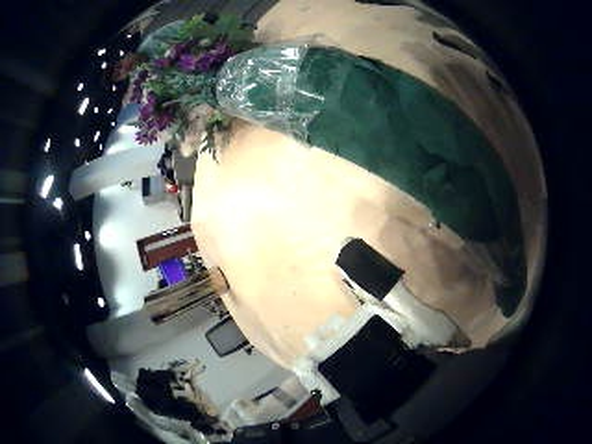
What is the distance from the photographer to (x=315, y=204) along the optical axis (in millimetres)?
123

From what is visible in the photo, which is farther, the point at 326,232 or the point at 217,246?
the point at 217,246

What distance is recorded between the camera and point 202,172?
33.6cm

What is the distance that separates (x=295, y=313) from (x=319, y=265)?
115mm

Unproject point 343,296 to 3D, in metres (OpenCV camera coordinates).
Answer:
(0.051, 0.079, 0.125)

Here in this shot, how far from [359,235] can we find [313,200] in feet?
0.16

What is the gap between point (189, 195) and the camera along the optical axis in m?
2.45

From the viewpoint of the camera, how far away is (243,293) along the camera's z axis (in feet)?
1.09

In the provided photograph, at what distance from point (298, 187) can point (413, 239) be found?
0.10m

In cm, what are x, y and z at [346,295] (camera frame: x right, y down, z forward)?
(5.3, 7.5, 12.1)

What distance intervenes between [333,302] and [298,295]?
0.176ft

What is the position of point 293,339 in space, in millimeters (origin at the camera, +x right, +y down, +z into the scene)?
(2, 243, 225)

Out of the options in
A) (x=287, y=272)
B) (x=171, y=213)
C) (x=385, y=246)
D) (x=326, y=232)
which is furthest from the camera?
(x=171, y=213)

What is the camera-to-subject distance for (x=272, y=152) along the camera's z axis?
0.14 m

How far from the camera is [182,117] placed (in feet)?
0.32

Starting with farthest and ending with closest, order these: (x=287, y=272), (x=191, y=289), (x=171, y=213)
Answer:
(x=171, y=213)
(x=191, y=289)
(x=287, y=272)

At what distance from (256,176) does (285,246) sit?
96mm

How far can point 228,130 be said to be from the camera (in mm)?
197

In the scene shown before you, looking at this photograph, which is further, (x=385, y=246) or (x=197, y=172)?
(x=197, y=172)

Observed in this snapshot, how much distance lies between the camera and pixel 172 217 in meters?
3.10

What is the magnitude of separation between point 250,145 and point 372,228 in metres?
0.17

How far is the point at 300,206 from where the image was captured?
0.445 ft

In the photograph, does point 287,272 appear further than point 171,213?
No
